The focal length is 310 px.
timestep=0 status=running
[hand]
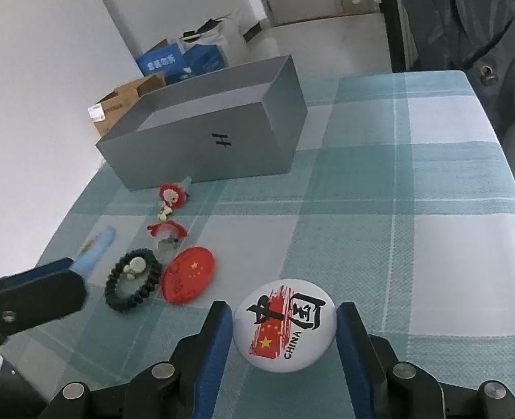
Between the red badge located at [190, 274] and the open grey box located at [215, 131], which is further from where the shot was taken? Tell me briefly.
The open grey box, by depth.
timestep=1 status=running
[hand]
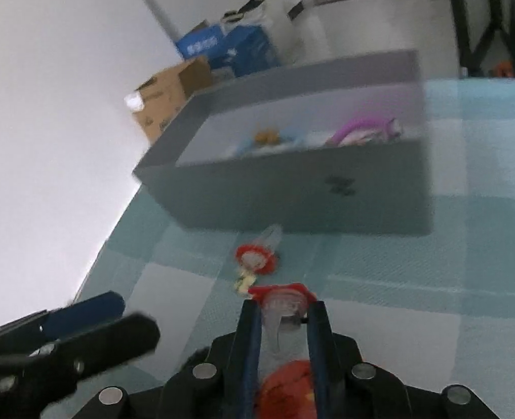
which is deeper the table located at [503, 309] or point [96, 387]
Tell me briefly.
Point [96, 387], I'd say.
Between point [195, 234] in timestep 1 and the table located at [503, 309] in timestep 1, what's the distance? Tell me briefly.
Roughly 20.1 cm in a straight line.
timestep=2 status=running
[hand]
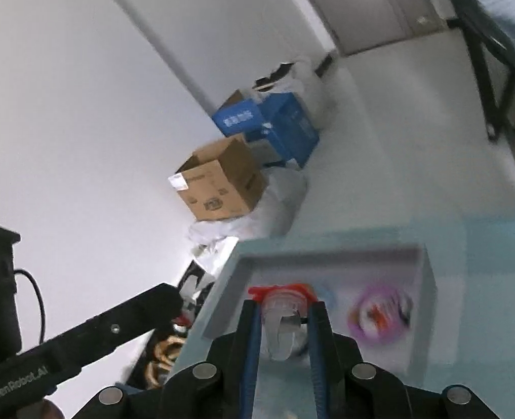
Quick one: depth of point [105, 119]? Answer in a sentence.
It's roughly 97.9 cm from the lens.
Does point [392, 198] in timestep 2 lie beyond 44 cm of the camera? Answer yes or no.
yes
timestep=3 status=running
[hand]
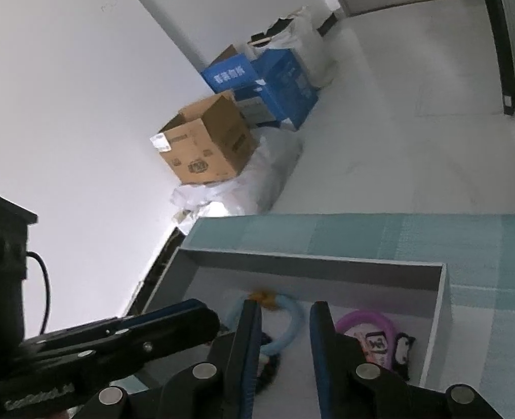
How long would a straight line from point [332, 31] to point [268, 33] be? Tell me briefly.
Best guess: 97.5 cm.
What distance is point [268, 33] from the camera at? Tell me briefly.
Approximately 119.3 cm.
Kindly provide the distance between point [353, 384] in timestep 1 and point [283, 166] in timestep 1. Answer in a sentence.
They're about 10.0 cm apart.
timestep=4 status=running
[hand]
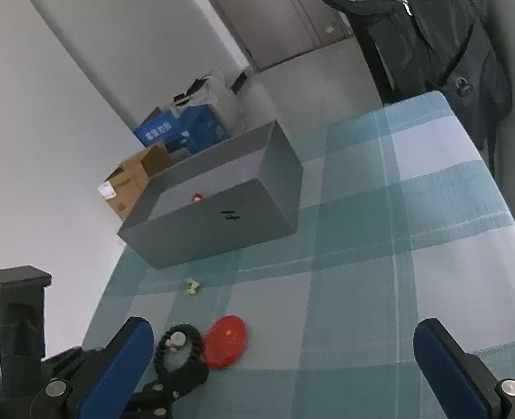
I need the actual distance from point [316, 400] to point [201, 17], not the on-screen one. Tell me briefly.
Just about 254.4 cm.
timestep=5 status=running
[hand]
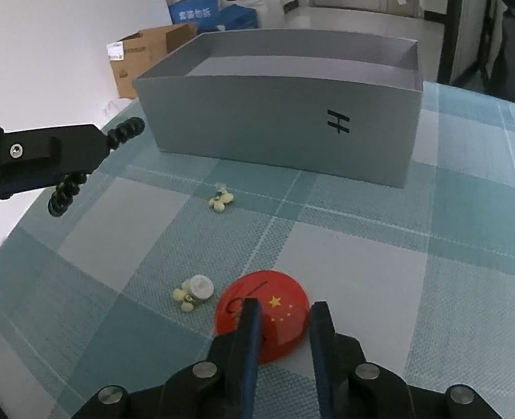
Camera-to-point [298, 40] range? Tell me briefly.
21.8 cm, roughly.
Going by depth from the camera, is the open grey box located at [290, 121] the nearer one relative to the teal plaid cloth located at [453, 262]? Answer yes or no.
no
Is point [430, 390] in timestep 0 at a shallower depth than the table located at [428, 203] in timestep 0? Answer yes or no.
yes
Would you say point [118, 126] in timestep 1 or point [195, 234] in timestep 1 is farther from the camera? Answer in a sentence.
Point [118, 126] in timestep 1 is the farther one.
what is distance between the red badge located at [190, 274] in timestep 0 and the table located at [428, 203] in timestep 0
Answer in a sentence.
That's roughly 15.4 cm.
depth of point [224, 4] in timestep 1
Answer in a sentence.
The depth is 139.8 cm.
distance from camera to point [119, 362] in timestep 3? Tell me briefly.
Estimated at 10.8 cm.
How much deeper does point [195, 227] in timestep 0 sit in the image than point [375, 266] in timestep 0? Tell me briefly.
Roughly 7.6 cm.
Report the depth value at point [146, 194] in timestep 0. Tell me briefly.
Maybe 29.3 cm.
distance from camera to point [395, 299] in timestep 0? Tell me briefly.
About 13.8 cm from the camera.
